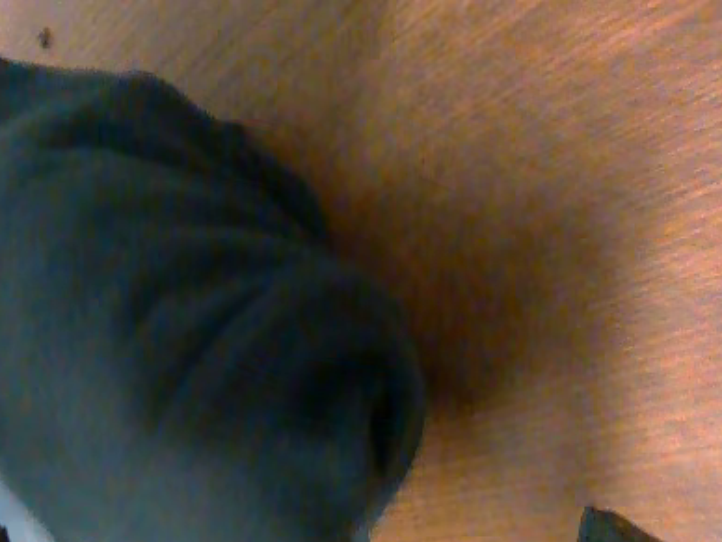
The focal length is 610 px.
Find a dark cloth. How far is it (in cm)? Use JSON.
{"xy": [175, 356], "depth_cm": 9.3}
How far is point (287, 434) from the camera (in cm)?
8.8
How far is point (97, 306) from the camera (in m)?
0.100
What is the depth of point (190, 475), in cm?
9.5
